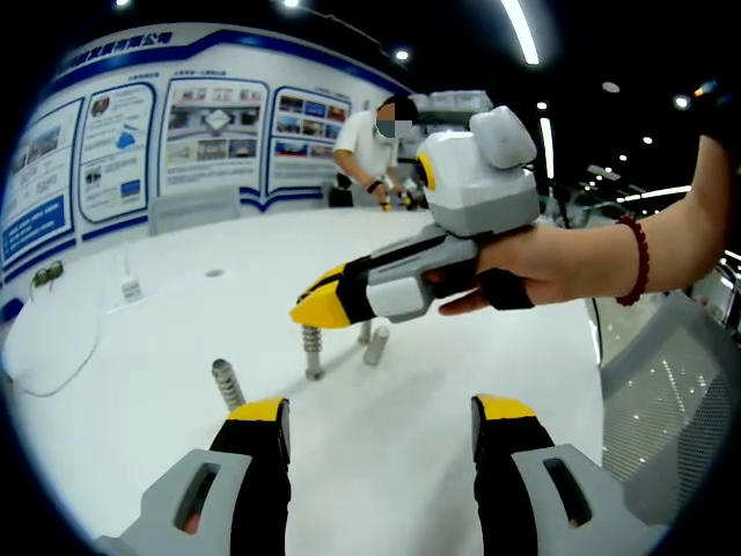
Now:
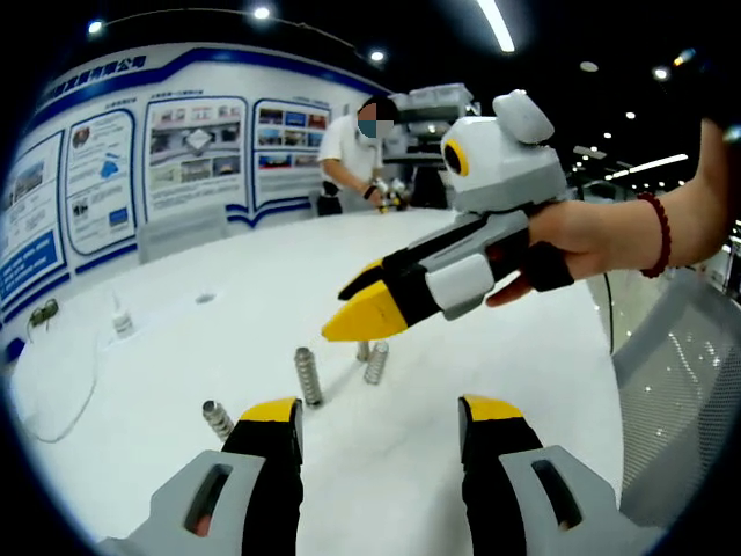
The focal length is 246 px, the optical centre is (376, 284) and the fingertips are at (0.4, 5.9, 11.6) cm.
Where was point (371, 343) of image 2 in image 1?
[372, 328]
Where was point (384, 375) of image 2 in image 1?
[383, 358]
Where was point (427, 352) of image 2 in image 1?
[426, 342]
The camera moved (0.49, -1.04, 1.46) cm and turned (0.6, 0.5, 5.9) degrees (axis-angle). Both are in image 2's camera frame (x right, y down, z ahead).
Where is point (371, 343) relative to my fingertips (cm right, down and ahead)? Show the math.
In image 1: (372, 328)
Lens distortion: too large to triangulate
Depth ≈ 27.1 cm
Right of the camera ≈ -0.6 cm
Down from the camera ≈ 6.7 cm
Offset = (right, down, depth) − fingertips = (-0.6, 6.7, 27.1) − (0.4, 5.9, 11.6) = (-1.0, 0.8, 15.5) cm
Between the fingers? no
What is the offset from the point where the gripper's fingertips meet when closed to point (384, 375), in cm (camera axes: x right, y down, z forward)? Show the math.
In image 1: (383, 358)
Lens distortion: too large to triangulate
Depth ≈ 22.4 cm
Right of the camera ≈ 0.8 cm
Down from the camera ≈ 8.7 cm
Offset = (right, down, depth) − fingertips = (0.8, 8.7, 22.4) − (0.4, 5.9, 11.6) = (0.4, 2.8, 10.8) cm
Between the fingers? no
